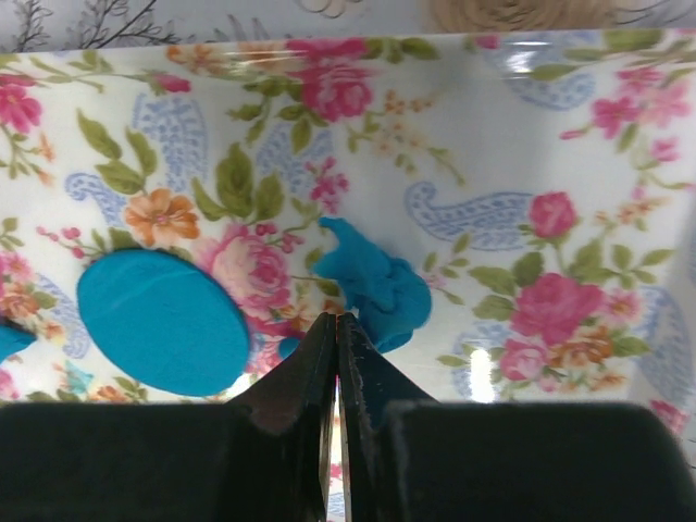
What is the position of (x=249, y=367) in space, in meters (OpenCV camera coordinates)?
(-0.036, 0.039, 0.170)

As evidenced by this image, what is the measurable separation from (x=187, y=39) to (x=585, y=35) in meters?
0.095

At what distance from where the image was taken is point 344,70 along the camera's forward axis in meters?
0.113

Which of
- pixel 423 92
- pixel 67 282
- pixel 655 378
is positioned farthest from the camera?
pixel 67 282

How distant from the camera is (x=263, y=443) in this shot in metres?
0.042

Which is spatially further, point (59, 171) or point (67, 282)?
point (67, 282)

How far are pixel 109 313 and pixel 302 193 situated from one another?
0.087 metres

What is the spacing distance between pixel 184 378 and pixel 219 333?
2.8 centimetres

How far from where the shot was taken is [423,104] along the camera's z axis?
11.9 centimetres

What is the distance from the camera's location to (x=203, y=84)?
12.4 cm

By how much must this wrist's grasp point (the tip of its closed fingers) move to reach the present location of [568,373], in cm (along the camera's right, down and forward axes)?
(7.5, 1.7, 0.4)

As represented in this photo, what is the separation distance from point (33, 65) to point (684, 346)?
0.617 feet

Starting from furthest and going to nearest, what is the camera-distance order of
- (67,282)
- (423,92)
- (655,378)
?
(67,282)
(655,378)
(423,92)

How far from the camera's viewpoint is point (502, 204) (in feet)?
0.421

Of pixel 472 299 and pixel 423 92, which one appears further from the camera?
pixel 472 299

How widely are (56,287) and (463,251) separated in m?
0.145

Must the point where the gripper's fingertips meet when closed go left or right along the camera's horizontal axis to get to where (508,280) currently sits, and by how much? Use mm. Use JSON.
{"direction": "right", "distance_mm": 51}

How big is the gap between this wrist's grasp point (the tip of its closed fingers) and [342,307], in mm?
6

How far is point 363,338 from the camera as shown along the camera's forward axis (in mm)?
118

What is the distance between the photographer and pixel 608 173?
12.0 cm

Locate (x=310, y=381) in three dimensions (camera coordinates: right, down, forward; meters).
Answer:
(-0.007, 0.023, 0.090)

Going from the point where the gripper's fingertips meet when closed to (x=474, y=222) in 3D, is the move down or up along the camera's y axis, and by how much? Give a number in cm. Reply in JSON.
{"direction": "up", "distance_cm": 3.1}

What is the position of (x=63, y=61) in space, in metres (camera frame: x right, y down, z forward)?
(-0.070, -0.049, 0.114)

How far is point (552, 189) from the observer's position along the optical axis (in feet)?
0.408

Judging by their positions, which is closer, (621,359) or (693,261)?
(693,261)

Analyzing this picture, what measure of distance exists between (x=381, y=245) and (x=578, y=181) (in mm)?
55

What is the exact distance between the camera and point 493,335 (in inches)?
5.88
